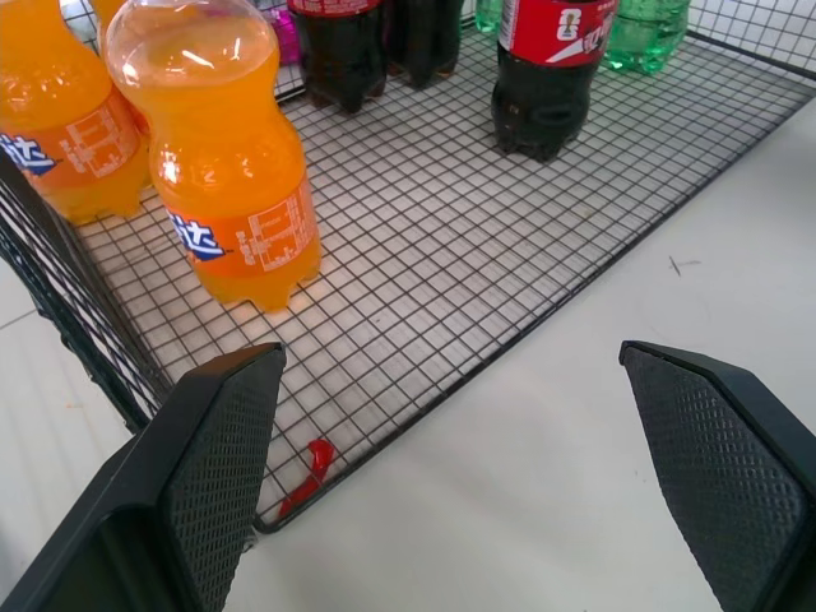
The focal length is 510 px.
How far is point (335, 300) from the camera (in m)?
0.255
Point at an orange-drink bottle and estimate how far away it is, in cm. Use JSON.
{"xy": [194, 64], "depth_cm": 16.2}
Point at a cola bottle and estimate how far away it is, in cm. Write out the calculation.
Location: (551, 41)
Edges: (498, 68), (590, 82)
Size in the image = sqrt((590 - 498)^2 + (82 - 68)^2) = 93 px
Actual size: about 5.2 cm
Depth = focal length * actual size / size in the image = 510 * 5.2 / 93 = 28.5 cm
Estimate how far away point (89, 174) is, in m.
0.257
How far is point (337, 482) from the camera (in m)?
0.198
